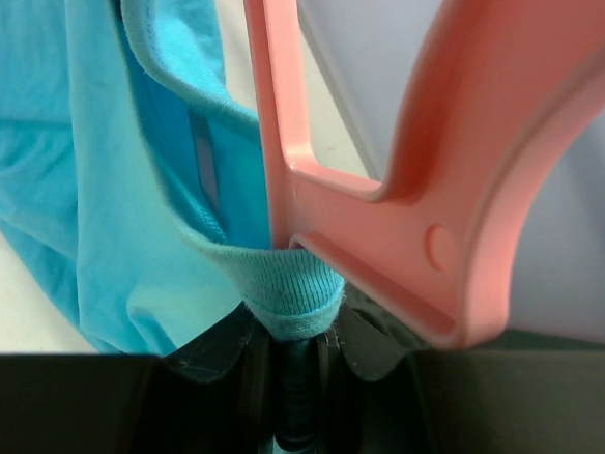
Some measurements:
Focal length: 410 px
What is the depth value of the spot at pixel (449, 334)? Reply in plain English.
In camera coordinates, the spot at pixel (449, 334) has a depth of 61 millimeters.
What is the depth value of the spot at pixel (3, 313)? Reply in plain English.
In camera coordinates, the spot at pixel (3, 313) has a depth of 320 millimeters.
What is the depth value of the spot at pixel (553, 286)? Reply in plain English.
In camera coordinates, the spot at pixel (553, 286) has a depth of 516 millimeters.
